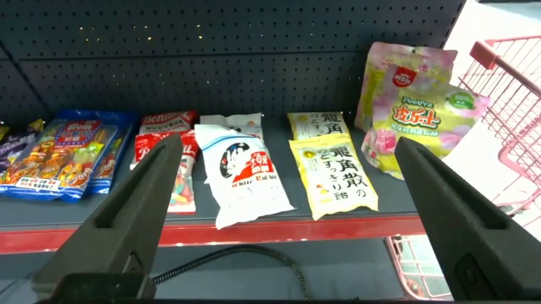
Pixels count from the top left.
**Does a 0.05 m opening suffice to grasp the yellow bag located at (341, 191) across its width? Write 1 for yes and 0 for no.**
0

